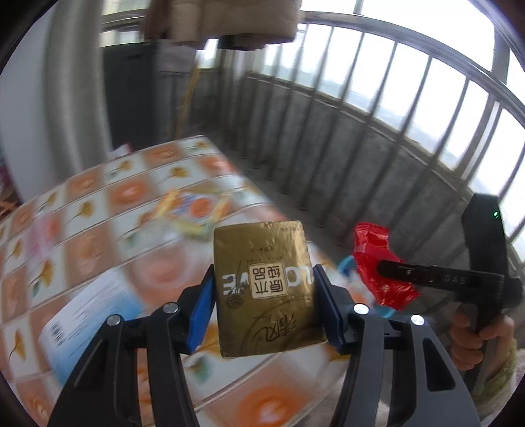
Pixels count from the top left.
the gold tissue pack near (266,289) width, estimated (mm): 50
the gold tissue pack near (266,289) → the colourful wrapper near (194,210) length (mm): 240
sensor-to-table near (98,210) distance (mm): 257
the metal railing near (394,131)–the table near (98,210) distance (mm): 910
